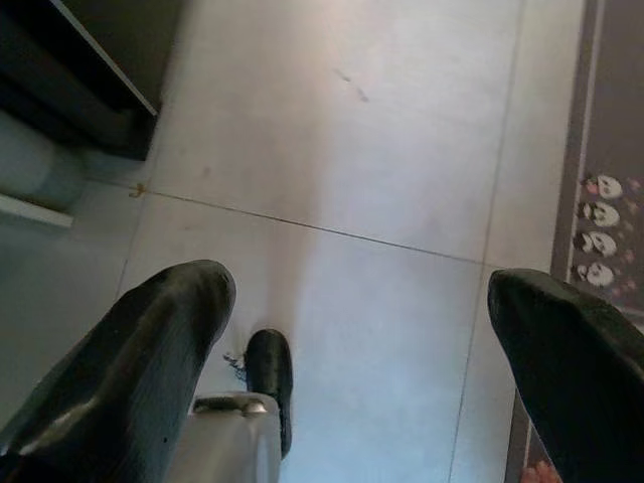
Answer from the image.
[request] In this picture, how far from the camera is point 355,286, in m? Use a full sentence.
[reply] Point 355,286 appears at a camera distance of 0.639 m.
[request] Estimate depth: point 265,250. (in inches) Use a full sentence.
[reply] Looking through the camera, point 265,250 is about 25.4 in away.
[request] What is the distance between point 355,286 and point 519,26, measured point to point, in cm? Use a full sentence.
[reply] The Euclidean distance from point 355,286 to point 519,26 measures 54.2 cm.
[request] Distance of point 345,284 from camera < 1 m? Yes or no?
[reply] yes
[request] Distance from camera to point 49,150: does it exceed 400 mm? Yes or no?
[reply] yes
